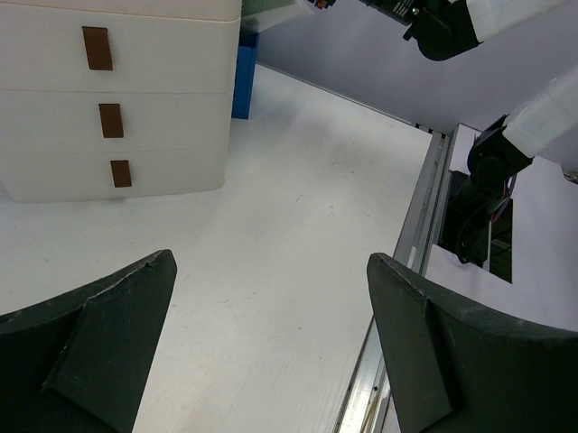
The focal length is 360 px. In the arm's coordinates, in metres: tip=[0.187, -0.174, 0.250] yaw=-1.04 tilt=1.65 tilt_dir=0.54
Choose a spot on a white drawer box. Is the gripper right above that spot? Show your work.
White drawer box: pixel (161, 54)
Spot straight below the gripper: (231, 419)
Error right in the image: about -0.111 m
Error up in the image: about 0.263 m
Image right, in the arm's axes = (cos(yaw), sin(yaw)) = (cos(-1.04), sin(-1.04)) = (0.506, -0.862)
Image up, in the arm's axes = (-sin(yaw), cos(yaw)) = (0.862, 0.506)
Move = error right * image right + error up * image up = -0.111 * (0.506, -0.862) + 0.263 * (0.862, 0.506) = (0.171, 0.229) m
New position = tip + move = (0.187, -0.174) + (0.171, 0.229) = (0.358, 0.055) m
Distance to move = sqrt(0.171^2 + 0.229^2) = 0.286 m
Lined up (within 0.02 m)? 0.286 >= 0.02, so no
